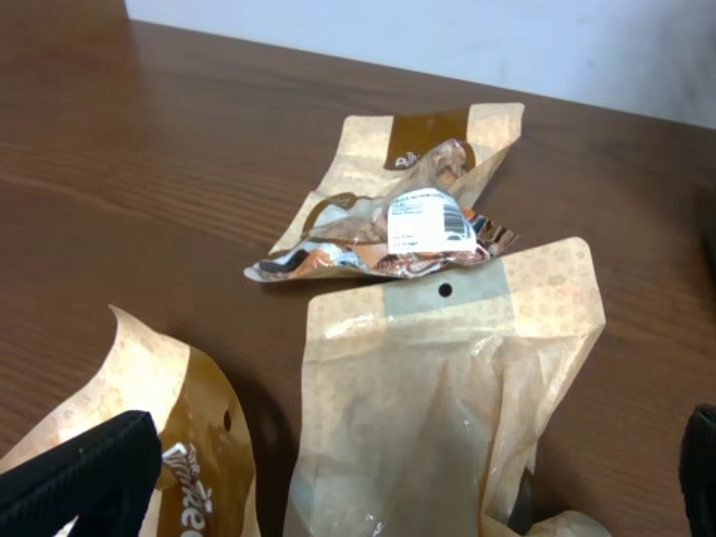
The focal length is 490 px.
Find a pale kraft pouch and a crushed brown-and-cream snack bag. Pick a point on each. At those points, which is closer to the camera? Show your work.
Pale kraft pouch: pixel (439, 372), depth ≈ 20.8 cm
Crushed brown-and-cream snack bag: pixel (387, 223), depth ≈ 28.5 cm
Depths: 20.8 < 28.5
Answer: pale kraft pouch
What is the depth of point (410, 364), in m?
0.22
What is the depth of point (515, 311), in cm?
24.2
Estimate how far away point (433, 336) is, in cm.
25.0
